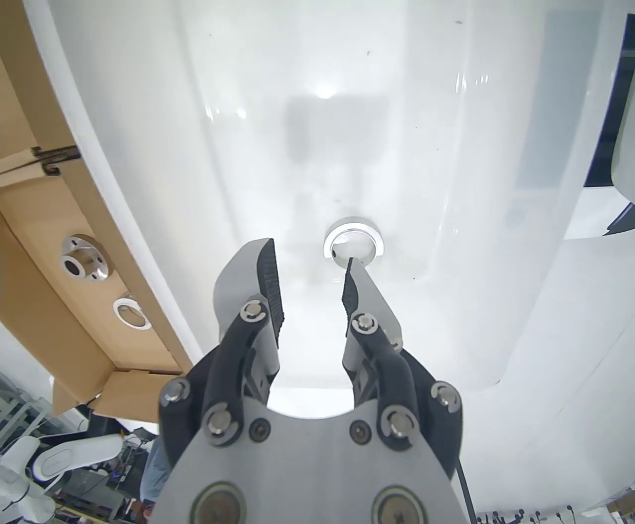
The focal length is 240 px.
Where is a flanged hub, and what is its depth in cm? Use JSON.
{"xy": [85, 258], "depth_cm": 23.4}
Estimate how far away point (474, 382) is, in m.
0.292
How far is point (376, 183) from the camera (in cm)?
17.9
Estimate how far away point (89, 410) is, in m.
1.347
